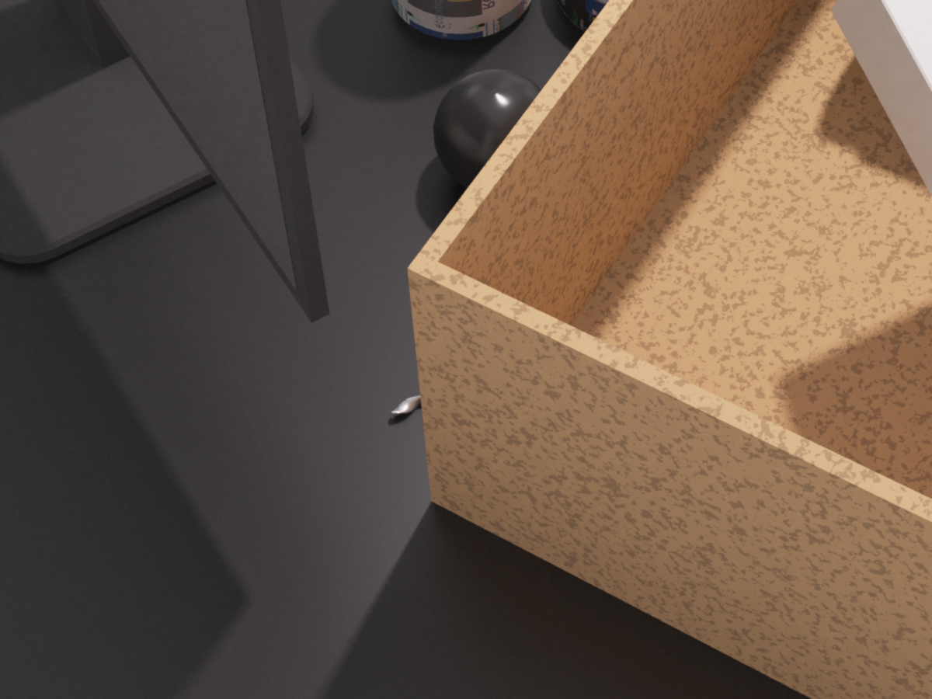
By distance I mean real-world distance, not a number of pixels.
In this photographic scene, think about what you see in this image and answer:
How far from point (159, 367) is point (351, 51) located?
0.20 metres

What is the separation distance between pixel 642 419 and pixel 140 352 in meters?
0.29

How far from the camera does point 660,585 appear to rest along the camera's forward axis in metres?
0.90

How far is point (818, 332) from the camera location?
3.265 feet

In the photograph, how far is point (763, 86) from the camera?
1072 millimetres

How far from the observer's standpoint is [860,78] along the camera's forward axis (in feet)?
3.52

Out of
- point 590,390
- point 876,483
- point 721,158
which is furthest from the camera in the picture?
point 721,158

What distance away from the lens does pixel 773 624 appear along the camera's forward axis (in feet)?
2.86

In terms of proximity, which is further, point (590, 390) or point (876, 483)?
point (590, 390)

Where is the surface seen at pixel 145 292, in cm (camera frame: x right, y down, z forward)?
(-14.4, -2.6, 102.5)

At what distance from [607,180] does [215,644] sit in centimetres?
25.2

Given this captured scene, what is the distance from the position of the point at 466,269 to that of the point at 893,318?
24.0cm

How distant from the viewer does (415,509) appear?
95.8 cm

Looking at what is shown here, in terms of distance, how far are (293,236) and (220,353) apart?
17.8 cm

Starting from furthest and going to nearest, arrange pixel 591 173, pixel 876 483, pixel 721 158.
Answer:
pixel 721 158
pixel 591 173
pixel 876 483

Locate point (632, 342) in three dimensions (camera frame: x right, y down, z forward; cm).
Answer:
(7.3, -0.3, 99.6)

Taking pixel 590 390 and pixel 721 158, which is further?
pixel 721 158

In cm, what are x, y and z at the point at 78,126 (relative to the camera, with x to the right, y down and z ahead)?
(-18.1, -10.4, 106.6)

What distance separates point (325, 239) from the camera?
103.7cm

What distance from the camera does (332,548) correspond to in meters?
0.95

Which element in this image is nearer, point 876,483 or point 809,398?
point 876,483

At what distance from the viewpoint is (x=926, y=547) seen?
76.7 centimetres

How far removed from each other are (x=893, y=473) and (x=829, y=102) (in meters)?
0.20
